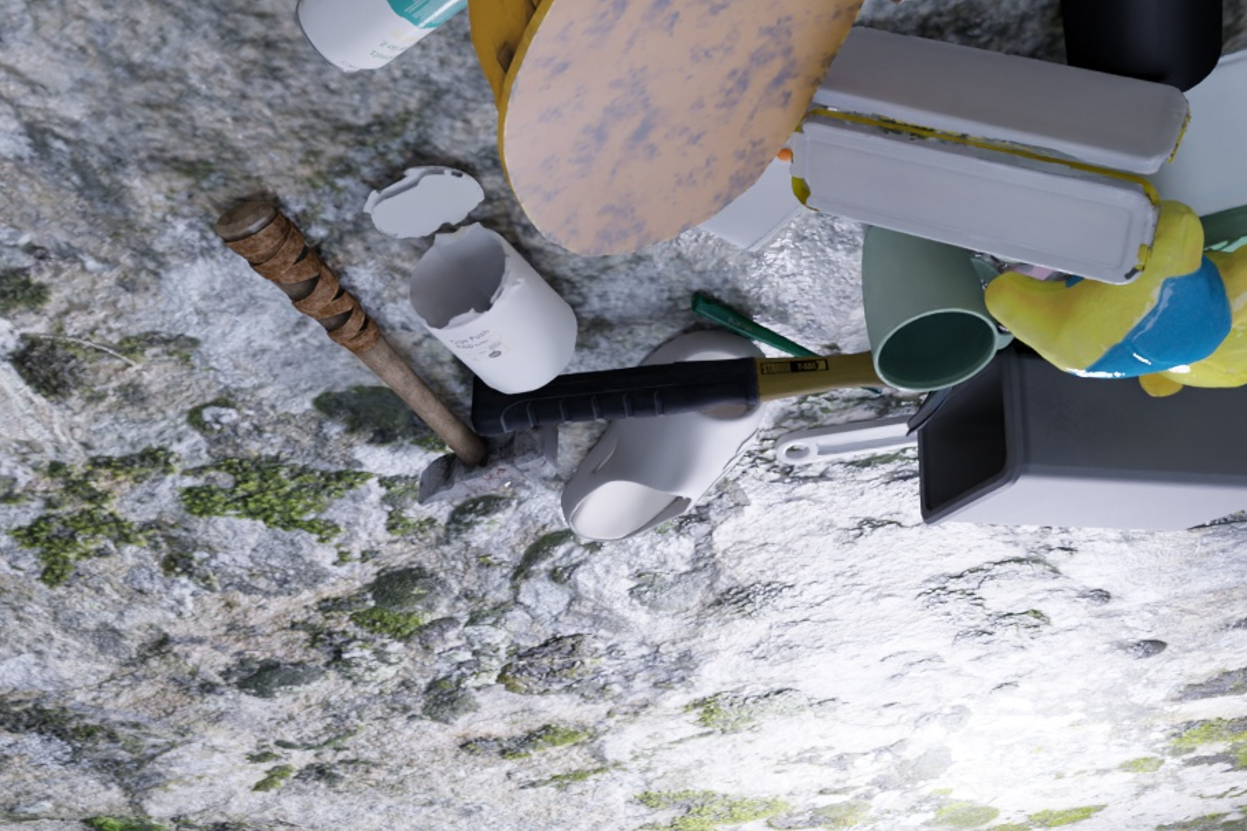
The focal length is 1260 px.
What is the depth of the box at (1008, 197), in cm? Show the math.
Opposite edges: (793, 136), (1157, 217)
Real size ≈ 20.5 cm
Size in pixels = sqrt((1157 - 793)^2 + (217 - 136)^2) = 373 px
Distance = focal length * real size / size in pixels = 1260 * 20.5 / 373 = 69.2 cm
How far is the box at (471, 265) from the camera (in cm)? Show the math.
Opposite edges: (397, 181), (549, 383)
Real size ≈ 16.0 cm
Size in pixels = sqrt((549 - 397)^2 + (383 - 181)^2) = 253 px
Distance = focal length * real size / size in pixels = 1260 * 16.0 / 253 = 79.7 cm
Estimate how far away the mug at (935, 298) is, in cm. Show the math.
Opposite edges: (925, 239), (925, 391)
Real size ≈ 10.3 cm
Size in pixels = 391 - 239 = 152 px
Distance = focal length * real size / size in pixels = 1260 * 10.3 / 152 = 85.4 cm
